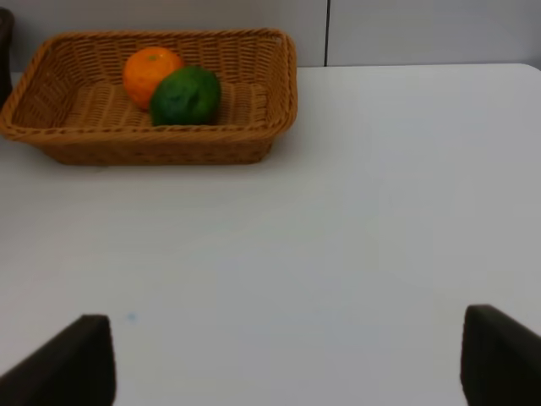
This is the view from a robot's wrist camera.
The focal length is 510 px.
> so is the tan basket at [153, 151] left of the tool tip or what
Yes
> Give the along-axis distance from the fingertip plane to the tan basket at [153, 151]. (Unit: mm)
410 millimeters
